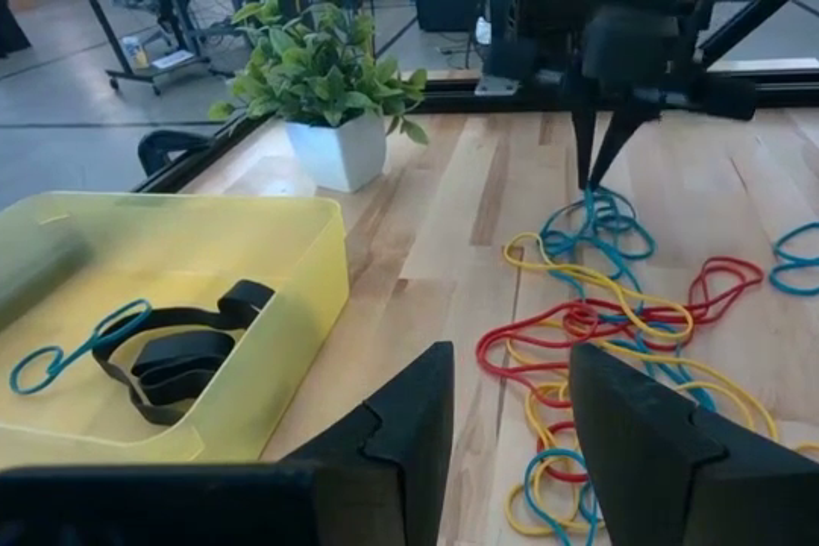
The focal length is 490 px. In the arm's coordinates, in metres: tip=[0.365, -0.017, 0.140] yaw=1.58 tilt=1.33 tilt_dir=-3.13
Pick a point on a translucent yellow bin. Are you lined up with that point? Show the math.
Translucent yellow bin: at (81, 251)
Going straight down, the gripper lands: below the image
Offset right in the image ≈ -0.320 m
Offset up in the image ≈ 0.250 m
Image right, in the arm's axes = (cos(yaw), sin(yaw)) = (cos(1.58), sin(1.58)) = (-0.009, 1.000)
Image up, in the arm's axes = (-sin(yaw), cos(yaw)) = (-1.000, -0.009)
Move = offset right × image right + offset up × image up = -0.320 × (-0.009, 1.000) + 0.250 × (-1.000, -0.009) = (-0.247, -0.322) m
Goal = tip + move = (0.365, -0.017) + (-0.247, -0.322) = (0.118, -0.339) m
Length of the move = √((-0.247)² + (-0.322)²) = 0.406 m
Lined up (within 0.02 m)? 0.406 ≥ 0.02, so no
